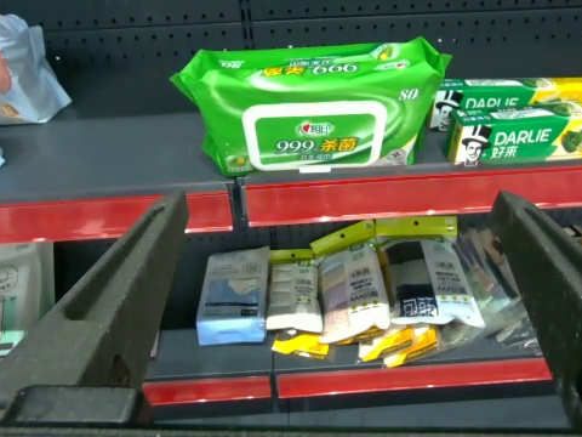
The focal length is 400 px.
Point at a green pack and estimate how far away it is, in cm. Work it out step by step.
Position in the image: (313, 108)
Edge pixels: (201, 114), (432, 101)
Size in pixels = √((432 - 201)² + (114 - 101)²) = 231 px
Actual size ≈ 18.6 cm
Depth = focal length × actual size / size in pixels = 400 × 18.6 / 231 = 32.2 cm
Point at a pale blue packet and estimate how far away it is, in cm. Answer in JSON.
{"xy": [232, 302], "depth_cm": 72.3}
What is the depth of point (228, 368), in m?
0.69
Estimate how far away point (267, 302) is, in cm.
73.4
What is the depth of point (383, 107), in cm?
31.5
